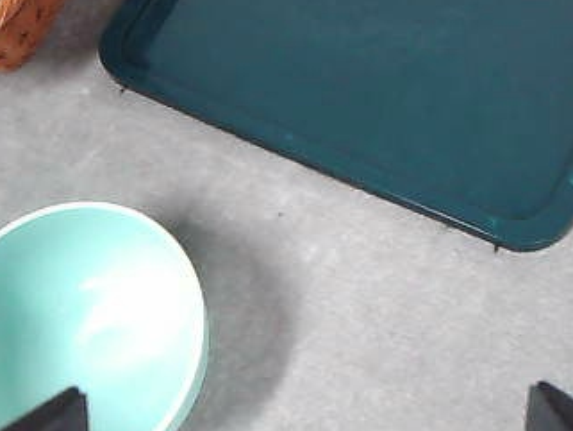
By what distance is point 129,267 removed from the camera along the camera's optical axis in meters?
0.386

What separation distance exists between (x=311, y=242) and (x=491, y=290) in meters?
0.086

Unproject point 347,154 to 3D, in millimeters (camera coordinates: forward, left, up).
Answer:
(390, -30, 30)

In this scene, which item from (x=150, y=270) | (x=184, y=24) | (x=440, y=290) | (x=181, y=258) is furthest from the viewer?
(x=184, y=24)

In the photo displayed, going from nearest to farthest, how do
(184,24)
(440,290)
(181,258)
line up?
1. (181,258)
2. (440,290)
3. (184,24)

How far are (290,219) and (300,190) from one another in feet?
0.051

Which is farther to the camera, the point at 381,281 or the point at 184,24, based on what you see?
the point at 184,24

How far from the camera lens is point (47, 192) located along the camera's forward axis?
42.3cm

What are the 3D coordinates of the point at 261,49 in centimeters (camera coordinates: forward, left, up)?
(42.6, 1.3, 8.8)

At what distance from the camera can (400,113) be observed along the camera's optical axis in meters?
0.393

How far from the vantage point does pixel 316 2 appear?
1.412ft

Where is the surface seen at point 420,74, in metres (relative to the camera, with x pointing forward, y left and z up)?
(0.399, -0.067, 0.070)

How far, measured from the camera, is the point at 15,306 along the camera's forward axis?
1.233 ft

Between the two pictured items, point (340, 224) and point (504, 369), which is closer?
point (504, 369)

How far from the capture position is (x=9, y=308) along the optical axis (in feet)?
1.228

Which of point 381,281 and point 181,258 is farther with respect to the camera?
point 381,281

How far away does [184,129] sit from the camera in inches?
16.55

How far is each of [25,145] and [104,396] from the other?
0.485 feet

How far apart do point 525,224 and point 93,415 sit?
213 mm

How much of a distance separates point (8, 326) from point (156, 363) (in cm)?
7.0

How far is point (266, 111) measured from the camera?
409 millimetres

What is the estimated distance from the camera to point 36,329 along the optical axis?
38.2cm

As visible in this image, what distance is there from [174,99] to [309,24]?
8.2 cm
